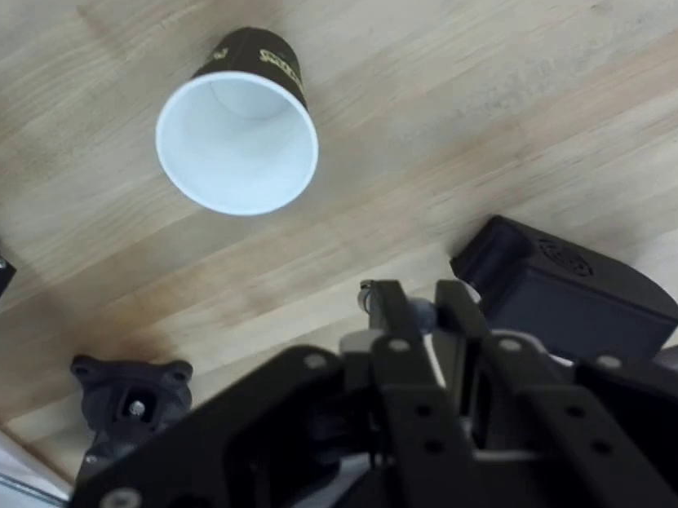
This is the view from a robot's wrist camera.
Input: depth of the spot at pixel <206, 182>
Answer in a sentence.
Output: The estimated depth of the spot at pixel <206, 182> from the camera is 34.4 cm.
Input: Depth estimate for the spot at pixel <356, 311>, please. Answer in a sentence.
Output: From the viewpoint of this photo, the spot at pixel <356, 311> is 56.4 cm away.
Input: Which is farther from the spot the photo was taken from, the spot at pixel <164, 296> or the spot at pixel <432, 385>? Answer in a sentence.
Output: Out of the spot at pixel <164, 296> and the spot at pixel <432, 385>, the one further from the camera is the spot at pixel <164, 296>.
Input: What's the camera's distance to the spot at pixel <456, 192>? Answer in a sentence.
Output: The estimated depth of the spot at pixel <456, 192> from the camera is 47.7 cm.
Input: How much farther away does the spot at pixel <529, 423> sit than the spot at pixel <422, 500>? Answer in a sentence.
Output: Along the optical axis, the spot at pixel <529, 423> is offset behind the spot at pixel <422, 500> by 2.6 cm.
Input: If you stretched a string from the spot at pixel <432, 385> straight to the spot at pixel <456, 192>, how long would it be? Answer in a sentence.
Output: The distance separating the spot at pixel <432, 385> and the spot at pixel <456, 192> is roughly 38.5 cm.
